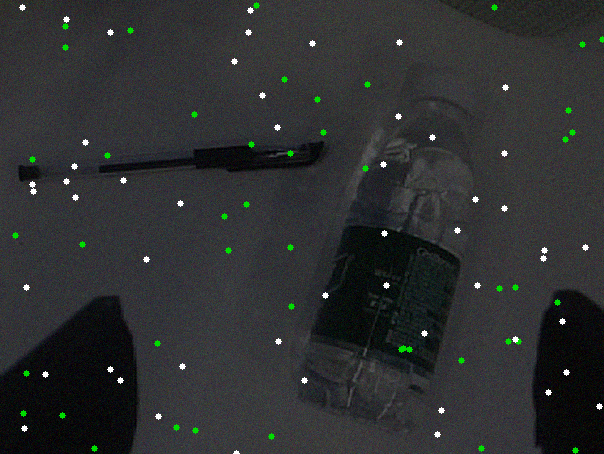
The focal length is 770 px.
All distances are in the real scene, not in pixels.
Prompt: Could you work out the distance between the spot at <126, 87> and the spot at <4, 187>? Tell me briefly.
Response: Approximately 3.0 in.

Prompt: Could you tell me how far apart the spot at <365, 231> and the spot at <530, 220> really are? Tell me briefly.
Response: It comes to 4.7 in.

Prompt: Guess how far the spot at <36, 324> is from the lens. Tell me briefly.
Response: The camera is 14.6 in from the spot at <36, 324>.

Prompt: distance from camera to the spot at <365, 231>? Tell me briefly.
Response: About 14.1 in.

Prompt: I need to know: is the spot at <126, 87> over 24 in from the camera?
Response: Nope.

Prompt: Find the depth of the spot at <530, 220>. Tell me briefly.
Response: Estimated at 16.7 in.

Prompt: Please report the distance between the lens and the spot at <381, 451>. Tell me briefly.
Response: Somewhere near 15.3 in.

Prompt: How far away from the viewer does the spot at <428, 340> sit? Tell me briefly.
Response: 13.7 in or so.

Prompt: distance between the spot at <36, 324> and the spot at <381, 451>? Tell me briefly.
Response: Approximately 6.9 in.

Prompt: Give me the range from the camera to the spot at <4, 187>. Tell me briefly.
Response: It's about 15.0 in away.

